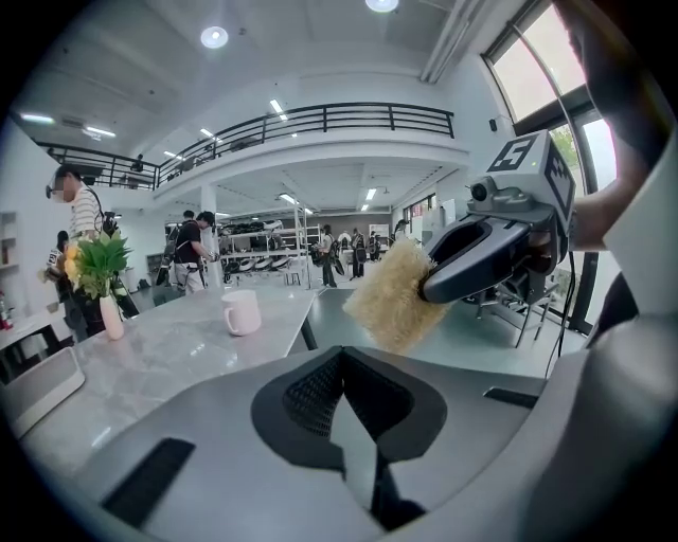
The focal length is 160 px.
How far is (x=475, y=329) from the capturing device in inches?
53.72

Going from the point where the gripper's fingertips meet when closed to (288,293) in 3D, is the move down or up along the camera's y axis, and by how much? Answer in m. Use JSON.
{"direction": "down", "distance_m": 0.047}

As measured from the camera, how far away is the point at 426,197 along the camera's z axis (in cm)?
388.2

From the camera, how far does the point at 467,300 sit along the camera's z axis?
6.584ft

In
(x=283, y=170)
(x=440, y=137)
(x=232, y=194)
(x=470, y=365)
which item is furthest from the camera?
(x=232, y=194)

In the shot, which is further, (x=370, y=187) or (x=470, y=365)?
(x=370, y=187)

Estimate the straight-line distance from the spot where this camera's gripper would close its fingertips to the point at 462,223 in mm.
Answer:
163

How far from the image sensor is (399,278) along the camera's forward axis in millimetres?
126

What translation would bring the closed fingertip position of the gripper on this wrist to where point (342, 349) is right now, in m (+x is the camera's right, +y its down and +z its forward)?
(-0.006, 0.002, -0.008)

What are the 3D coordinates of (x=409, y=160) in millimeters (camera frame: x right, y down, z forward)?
(1278, -1997, 2467)

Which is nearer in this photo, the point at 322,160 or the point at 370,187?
the point at 322,160

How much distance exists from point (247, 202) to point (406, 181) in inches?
182.50

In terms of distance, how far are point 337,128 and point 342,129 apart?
0.333 feet

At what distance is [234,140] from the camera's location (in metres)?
2.535

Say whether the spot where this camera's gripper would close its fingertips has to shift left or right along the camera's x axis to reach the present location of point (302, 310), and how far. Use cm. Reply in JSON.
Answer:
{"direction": "left", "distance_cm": 12.1}

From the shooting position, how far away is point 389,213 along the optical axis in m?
4.333

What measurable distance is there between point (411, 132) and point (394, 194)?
2.175 meters

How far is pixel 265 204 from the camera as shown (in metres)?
4.587

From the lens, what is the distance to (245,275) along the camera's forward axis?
3014mm

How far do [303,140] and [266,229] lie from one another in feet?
5.756

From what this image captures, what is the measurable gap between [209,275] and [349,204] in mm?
3803

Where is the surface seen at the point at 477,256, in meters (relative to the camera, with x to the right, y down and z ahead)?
(0.103, -0.009, 0.098)

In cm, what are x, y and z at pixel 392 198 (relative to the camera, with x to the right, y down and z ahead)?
(152.1, -203.7, 426.8)

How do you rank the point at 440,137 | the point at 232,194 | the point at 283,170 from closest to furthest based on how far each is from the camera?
the point at 440,137, the point at 283,170, the point at 232,194

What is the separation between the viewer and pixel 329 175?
3.491 metres

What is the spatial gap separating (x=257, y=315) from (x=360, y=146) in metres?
3.010

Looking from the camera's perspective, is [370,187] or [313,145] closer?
[313,145]
